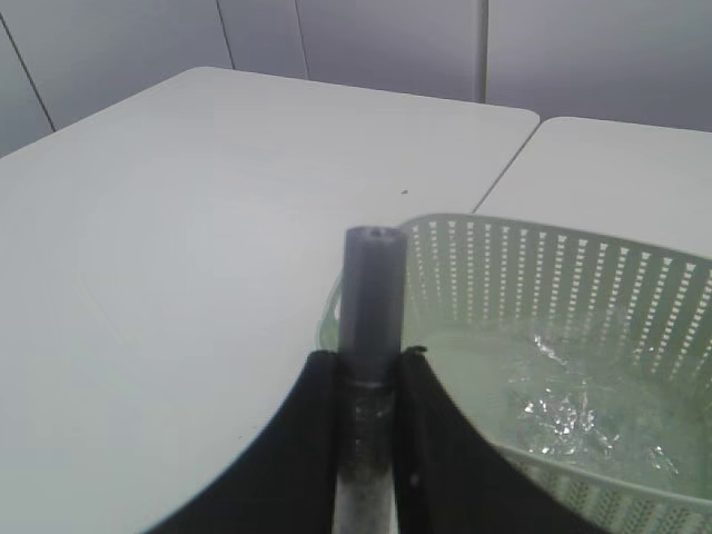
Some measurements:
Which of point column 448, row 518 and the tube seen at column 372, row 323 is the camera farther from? The tube seen at column 372, row 323
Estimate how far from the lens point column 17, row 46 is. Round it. Around 30 inches
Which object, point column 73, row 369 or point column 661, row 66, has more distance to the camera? Point column 661, row 66
